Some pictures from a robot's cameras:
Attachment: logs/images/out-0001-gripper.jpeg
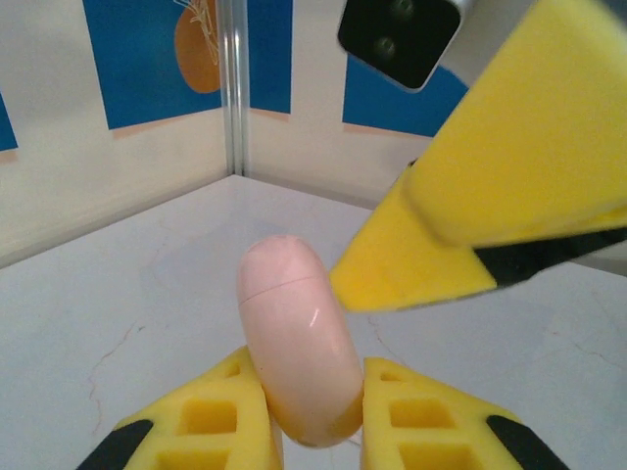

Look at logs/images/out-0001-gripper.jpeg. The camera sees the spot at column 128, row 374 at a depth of 13.1 in.
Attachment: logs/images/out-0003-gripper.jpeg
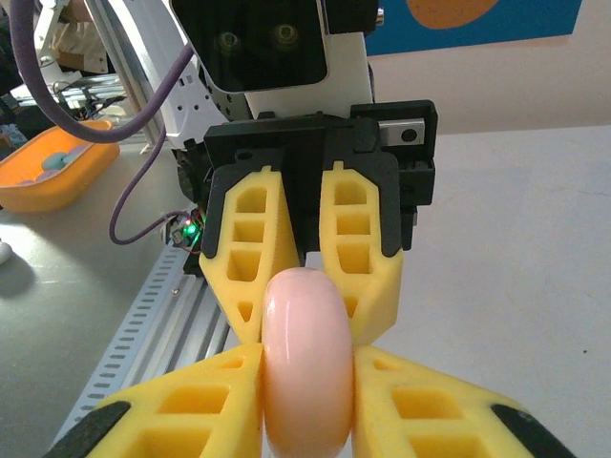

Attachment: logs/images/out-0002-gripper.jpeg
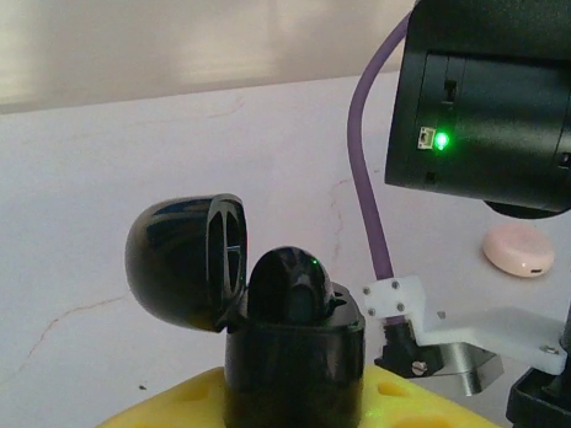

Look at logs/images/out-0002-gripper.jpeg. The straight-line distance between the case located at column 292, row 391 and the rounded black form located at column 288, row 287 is 0.6 in.
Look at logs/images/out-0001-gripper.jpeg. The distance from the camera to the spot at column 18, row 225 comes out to 19.5 in.
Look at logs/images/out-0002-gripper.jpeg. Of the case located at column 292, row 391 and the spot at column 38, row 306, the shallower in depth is the case located at column 292, row 391.
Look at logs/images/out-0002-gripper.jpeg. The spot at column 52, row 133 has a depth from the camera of 17.7 in.
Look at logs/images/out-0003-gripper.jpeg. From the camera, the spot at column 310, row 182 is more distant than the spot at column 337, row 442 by 3.0 in.
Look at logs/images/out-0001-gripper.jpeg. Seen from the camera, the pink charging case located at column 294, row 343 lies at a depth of 2.8 in.
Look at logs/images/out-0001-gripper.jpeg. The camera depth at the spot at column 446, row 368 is 14.0 in.
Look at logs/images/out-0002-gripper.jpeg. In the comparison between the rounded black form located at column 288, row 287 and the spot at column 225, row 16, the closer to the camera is the rounded black form located at column 288, row 287.
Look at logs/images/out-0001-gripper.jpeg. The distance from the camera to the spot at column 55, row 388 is 12.5 in.
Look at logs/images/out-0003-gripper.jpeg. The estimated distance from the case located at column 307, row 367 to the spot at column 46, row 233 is 26.6 in.
